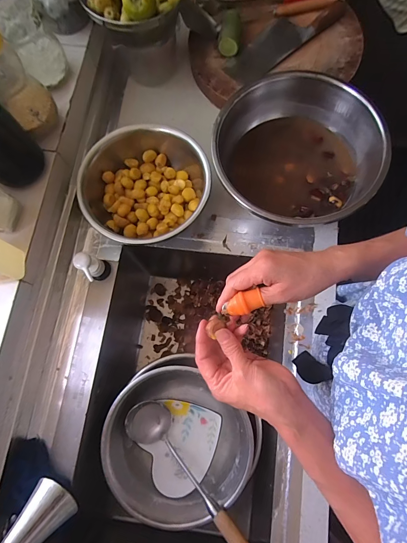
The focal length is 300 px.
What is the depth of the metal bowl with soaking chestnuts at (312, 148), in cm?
58.0
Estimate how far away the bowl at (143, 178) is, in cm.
59.6
